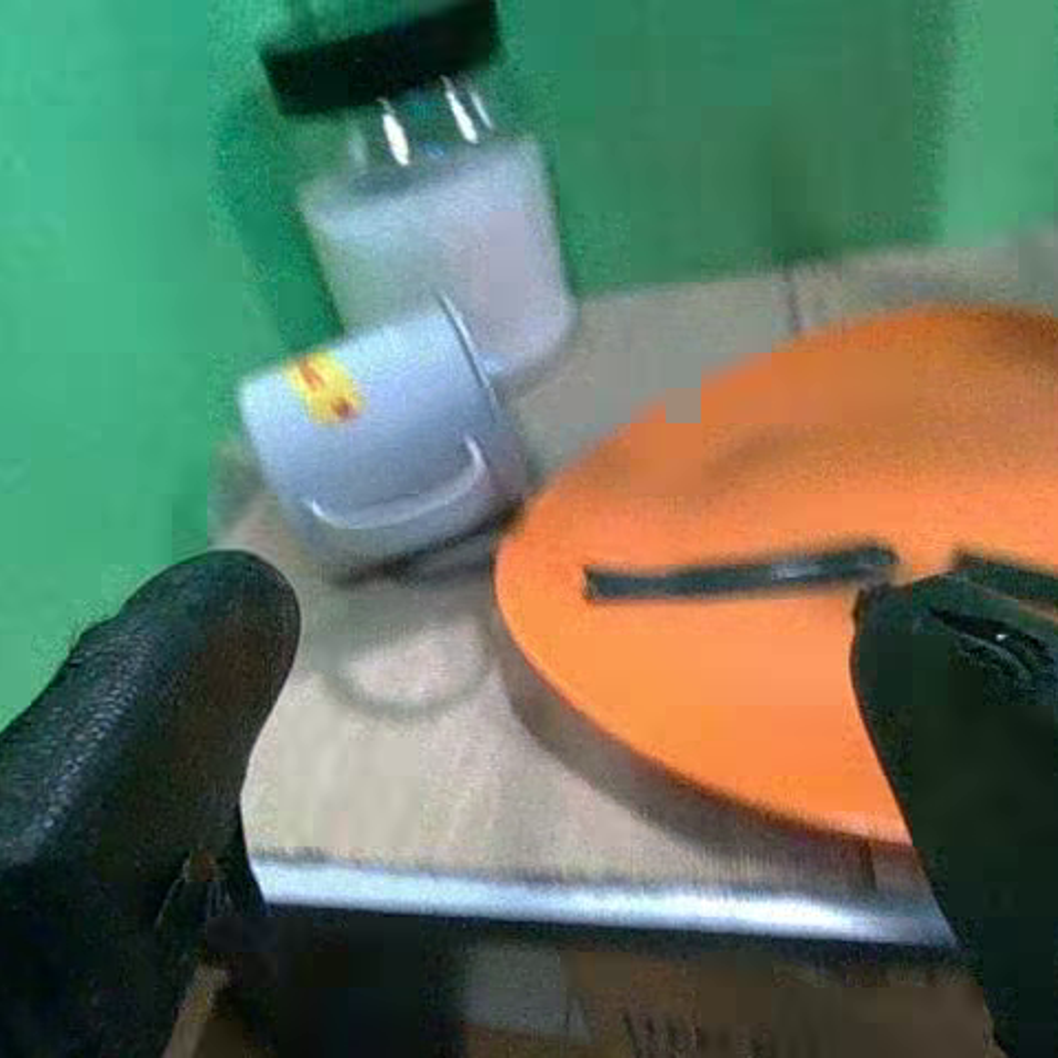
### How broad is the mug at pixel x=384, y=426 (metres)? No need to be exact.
0.08 m

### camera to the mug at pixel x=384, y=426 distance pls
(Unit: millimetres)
303 mm

